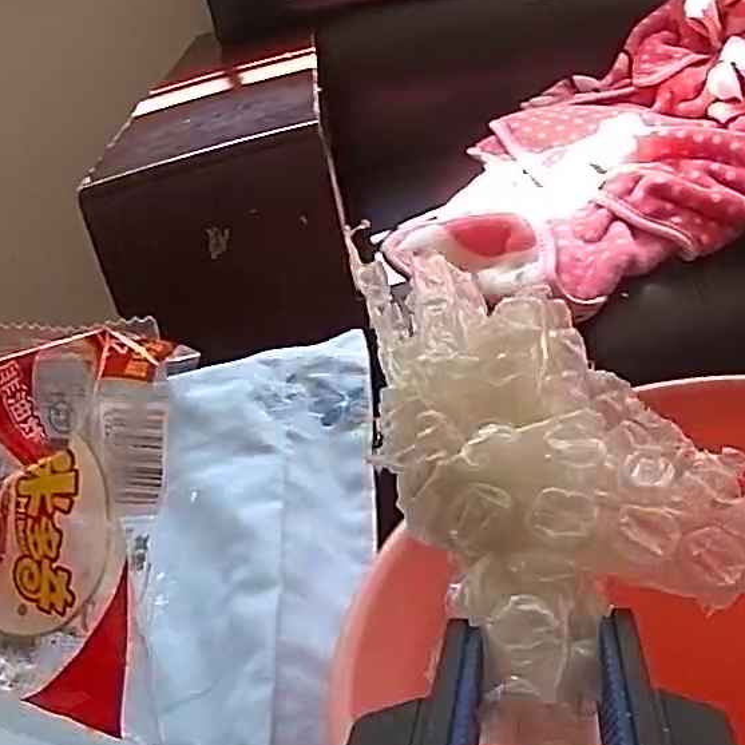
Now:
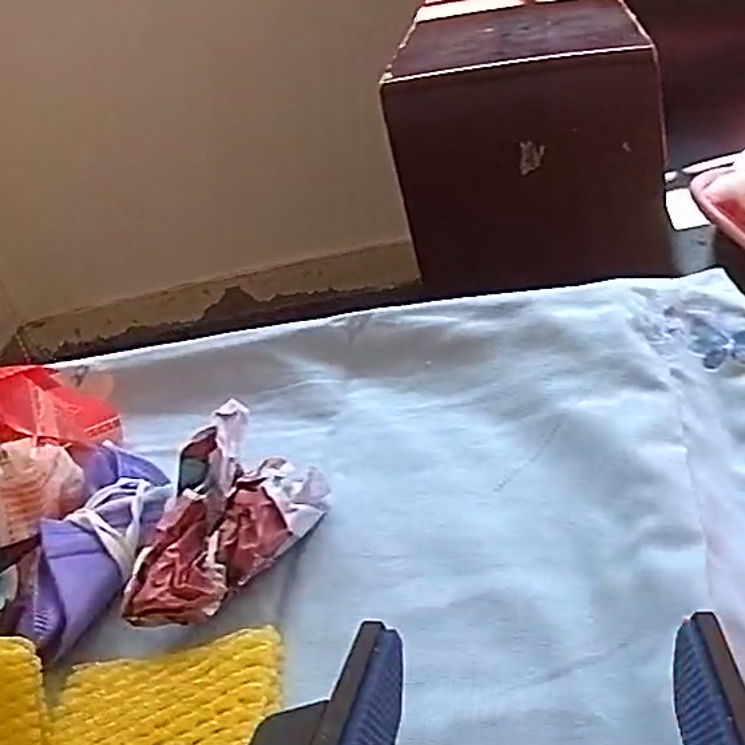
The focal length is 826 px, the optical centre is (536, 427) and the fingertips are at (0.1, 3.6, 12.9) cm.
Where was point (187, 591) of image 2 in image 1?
out of view
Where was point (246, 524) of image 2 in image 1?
out of view
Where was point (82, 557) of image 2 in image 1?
out of view
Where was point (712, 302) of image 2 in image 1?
[334, 364]
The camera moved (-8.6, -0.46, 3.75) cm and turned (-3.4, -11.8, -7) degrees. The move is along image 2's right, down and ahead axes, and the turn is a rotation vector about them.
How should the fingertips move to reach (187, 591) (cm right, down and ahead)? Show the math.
Match in image 1: out of view, so can't triangulate
Depth by eye ≈ 24.4 cm
Right of the camera ≈ -11.2 cm
Down from the camera ≈ 5.3 cm
Offset = (right, down, depth) - fingertips = (-11.2, 5.3, 24.4) - (0.1, 3.6, 12.9) = (-11.3, 1.7, 11.5) cm
Between the fingers? no
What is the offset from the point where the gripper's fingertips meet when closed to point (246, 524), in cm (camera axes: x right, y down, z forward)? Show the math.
Match in image 1: out of view, so can't triangulate
Depth by eye ≈ 26.6 cm
Right of the camera ≈ -9.8 cm
Down from the camera ≈ 3.3 cm
Offset = (right, down, depth) - fingertips = (-9.8, 3.3, 26.6) - (0.1, 3.6, 12.9) = (-9.9, -0.3, 13.7) cm
Between the fingers? no
